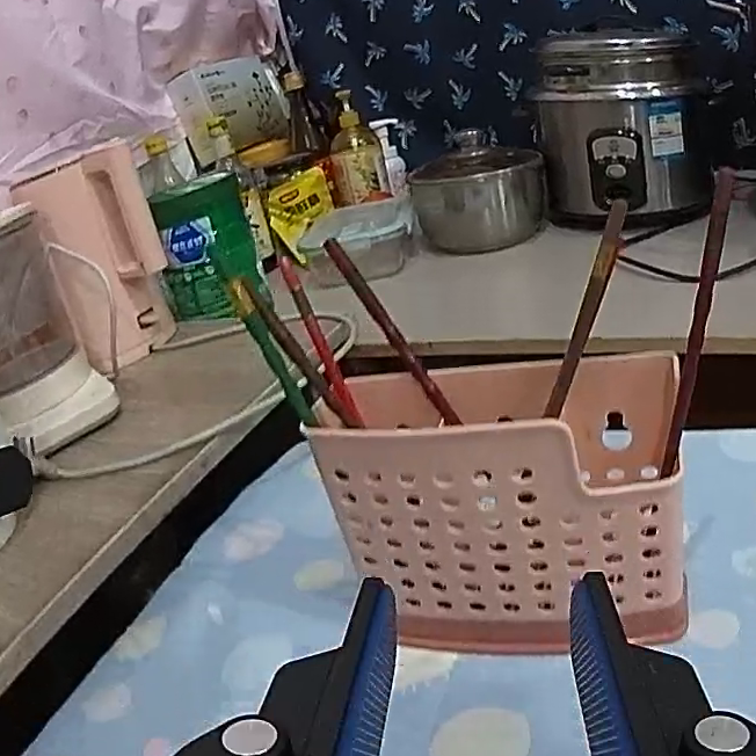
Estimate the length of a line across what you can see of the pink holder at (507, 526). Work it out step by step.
True size ≈ 17.9 cm
Opposite edges: (337, 522), (681, 496)
Apparent size = √((681 - 337)² + (522 - 496)²) = 345 px
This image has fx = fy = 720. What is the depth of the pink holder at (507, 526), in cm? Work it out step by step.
Depth = focal length · true size / apparent size = 720 · 17.9 / 345 = 37.4 cm
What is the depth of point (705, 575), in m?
0.41
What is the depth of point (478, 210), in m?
0.90
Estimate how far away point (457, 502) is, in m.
0.35
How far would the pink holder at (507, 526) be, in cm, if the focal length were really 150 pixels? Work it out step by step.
Depth = focal length · true size / apparent size = 150 · 17.9 / 345 = 7.8 cm
